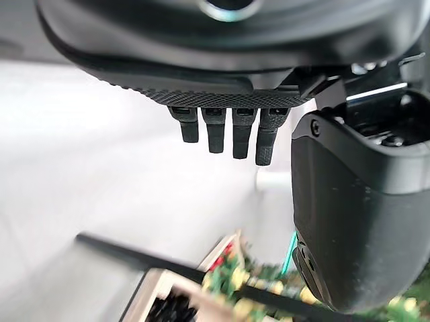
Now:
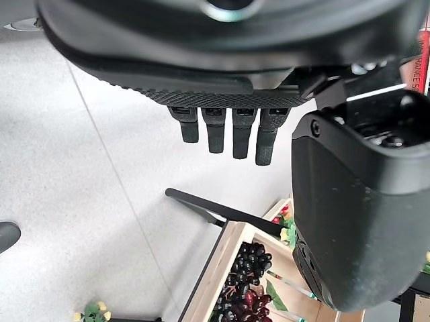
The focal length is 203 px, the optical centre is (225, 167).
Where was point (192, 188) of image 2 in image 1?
[116, 231]
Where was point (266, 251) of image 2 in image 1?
[191, 305]
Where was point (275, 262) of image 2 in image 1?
[201, 317]
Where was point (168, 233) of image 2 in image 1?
[77, 291]
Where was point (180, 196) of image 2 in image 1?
[96, 242]
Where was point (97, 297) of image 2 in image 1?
out of view
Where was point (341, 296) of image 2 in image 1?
on the gripper
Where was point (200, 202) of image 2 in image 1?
[120, 248]
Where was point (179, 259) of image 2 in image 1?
out of view
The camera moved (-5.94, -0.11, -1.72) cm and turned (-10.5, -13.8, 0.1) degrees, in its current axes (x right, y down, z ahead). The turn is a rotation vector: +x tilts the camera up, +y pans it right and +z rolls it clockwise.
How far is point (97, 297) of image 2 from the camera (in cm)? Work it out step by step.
In image 1: out of view, so can't triangulate
Depth by eye ≈ 57.0 cm
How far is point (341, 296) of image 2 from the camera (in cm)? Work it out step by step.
In image 1: it moves with the camera, so can't triangulate
Depth by eye ≈ 6.6 cm
